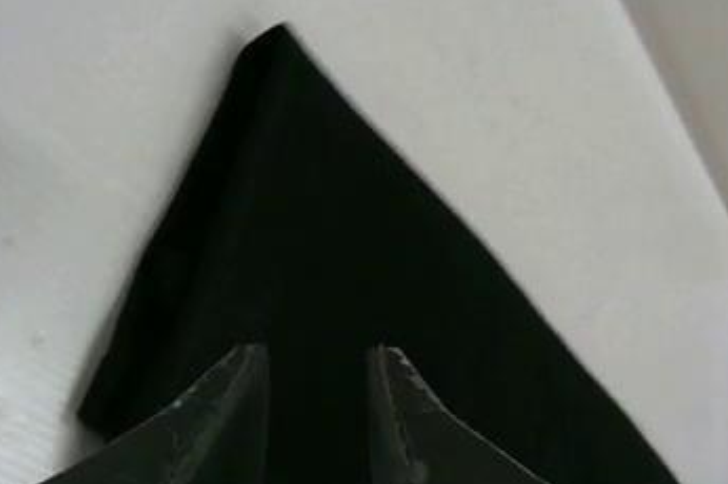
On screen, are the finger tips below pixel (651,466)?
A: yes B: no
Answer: B
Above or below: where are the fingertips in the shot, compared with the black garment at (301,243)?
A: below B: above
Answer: A
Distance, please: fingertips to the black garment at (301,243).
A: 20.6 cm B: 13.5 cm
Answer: B
